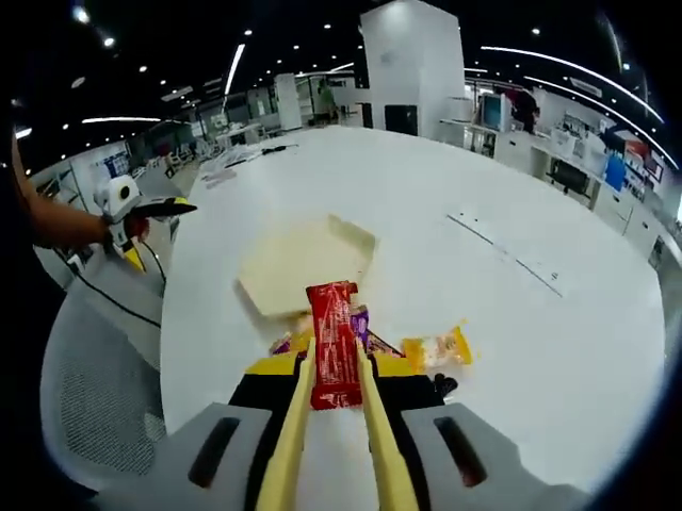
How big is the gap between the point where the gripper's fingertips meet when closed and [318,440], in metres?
0.13

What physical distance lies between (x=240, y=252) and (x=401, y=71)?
3.12 m

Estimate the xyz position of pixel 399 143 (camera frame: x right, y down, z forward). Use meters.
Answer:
(0.296, -0.550, 0.966)

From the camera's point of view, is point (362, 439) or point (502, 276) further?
point (502, 276)

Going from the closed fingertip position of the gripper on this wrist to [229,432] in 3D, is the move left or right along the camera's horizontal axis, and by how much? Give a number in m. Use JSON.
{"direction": "left", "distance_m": 0.045}

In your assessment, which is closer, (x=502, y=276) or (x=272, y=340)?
(x=272, y=340)

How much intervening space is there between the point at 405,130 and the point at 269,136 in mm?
4127

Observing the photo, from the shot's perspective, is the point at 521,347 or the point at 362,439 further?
the point at 521,347

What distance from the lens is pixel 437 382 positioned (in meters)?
0.18

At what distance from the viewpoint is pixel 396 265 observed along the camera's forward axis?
332mm

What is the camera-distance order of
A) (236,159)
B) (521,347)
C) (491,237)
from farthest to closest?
(236,159)
(491,237)
(521,347)

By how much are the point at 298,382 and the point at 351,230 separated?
0.31 meters

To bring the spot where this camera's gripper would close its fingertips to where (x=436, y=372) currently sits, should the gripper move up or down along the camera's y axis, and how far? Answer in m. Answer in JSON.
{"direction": "down", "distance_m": 0.065}

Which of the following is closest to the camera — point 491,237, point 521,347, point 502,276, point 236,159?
point 521,347

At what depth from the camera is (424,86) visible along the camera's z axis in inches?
80.39

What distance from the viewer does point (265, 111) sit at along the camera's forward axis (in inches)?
207.56

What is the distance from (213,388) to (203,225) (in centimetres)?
46.2

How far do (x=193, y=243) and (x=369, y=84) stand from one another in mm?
3604

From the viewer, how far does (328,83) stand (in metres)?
4.98

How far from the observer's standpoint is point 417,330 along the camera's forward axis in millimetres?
243

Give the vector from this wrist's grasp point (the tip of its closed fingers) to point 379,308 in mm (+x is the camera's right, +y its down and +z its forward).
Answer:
(42, 10, 149)

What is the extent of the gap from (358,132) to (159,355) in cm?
148.4

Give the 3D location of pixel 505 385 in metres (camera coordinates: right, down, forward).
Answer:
(0.182, 0.140, 0.162)

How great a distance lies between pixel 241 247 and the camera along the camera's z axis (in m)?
0.42

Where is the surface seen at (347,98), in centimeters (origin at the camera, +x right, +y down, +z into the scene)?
(27.8, -435.8, 509.9)

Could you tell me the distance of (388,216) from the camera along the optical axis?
0.44 metres

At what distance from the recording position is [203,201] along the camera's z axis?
68.6 cm
